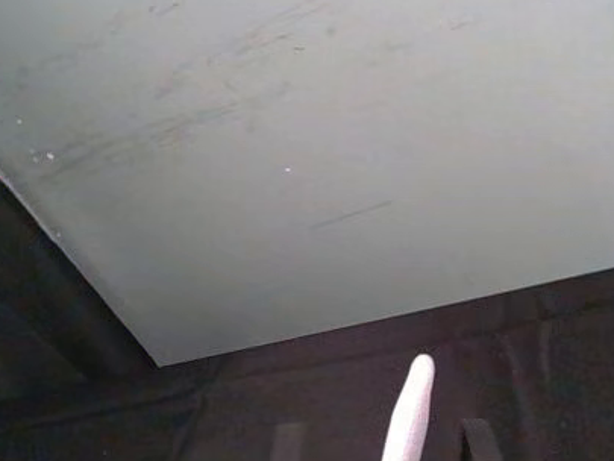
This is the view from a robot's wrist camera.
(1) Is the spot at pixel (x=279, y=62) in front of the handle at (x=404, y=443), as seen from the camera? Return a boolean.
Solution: false
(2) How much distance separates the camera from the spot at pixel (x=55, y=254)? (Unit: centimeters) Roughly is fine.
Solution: 92 centimeters
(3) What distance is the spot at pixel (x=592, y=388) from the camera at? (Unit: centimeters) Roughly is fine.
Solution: 34 centimeters
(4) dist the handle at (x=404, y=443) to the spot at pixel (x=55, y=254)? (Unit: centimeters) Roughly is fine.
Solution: 86 centimeters
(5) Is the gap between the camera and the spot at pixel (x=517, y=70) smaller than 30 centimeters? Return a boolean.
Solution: false
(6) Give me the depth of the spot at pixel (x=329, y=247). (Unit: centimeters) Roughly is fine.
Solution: 83 centimeters
